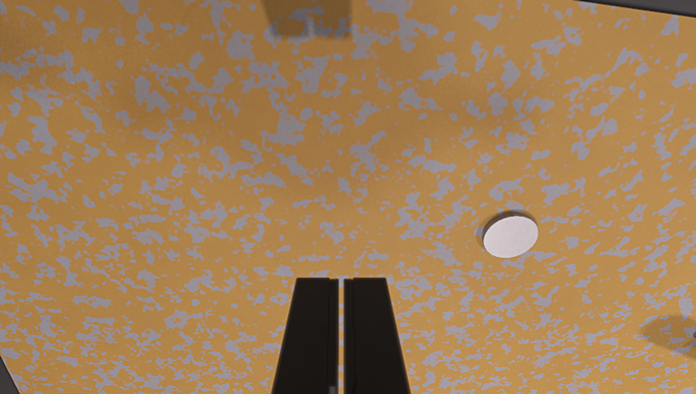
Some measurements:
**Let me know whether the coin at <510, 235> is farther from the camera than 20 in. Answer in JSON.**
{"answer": false}

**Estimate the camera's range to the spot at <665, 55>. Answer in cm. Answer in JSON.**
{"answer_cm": 12.8}

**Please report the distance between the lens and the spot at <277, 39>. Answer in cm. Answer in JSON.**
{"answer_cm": 12.5}

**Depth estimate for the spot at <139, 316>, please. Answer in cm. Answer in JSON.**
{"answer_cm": 19.0}

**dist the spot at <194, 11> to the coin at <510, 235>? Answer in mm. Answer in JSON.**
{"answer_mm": 130}

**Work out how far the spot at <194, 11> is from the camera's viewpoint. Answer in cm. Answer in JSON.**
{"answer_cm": 12.0}

